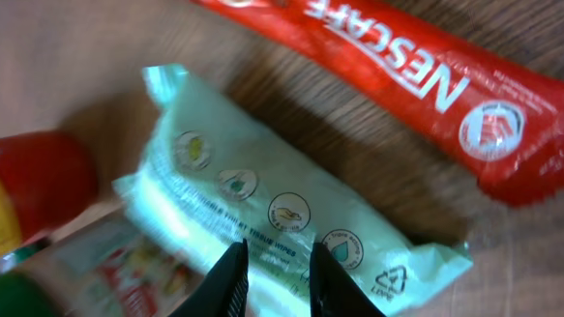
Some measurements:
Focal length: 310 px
[request] From the camera's view, which side of the red sachet @ (x=501, y=115) should I push, right or left, to slide it away from the green packet @ (x=224, y=187)? Return JSON.
[reply] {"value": "left"}
[request] Is the sign of range_to(the green-lidded jar @ (x=12, y=297)) minus range_to(the red sachet @ (x=501, y=115)) negative or positive? Return JSON.
[reply] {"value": "positive"}
[request] If the red sachet @ (x=501, y=115) stays put and the green-lidded jar @ (x=12, y=297) is nudged so they separate, which way is the green-lidded jar @ (x=12, y=297) nudged, right or left, as the camera sees it? Return JSON.
[reply] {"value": "left"}
[request] If the red sachet @ (x=501, y=115) and the green-lidded jar @ (x=12, y=297) swapped places, would the red sachet @ (x=501, y=115) look bigger to the camera afterward? Return JSON.
[reply] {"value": "no"}
[request] Suppose the picture is mirrored left-to-right. Is the green-lidded jar @ (x=12, y=297) then to the right or left of the green packet @ (x=224, y=187)? Return JSON.
[reply] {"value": "right"}
[request] Reading the photo as a north-up map, which of the green packet @ (x=224, y=187) or the red sachet @ (x=501, y=115) would you reach first when walking in from its northern edge? Return JSON.
[reply] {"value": "the red sachet"}
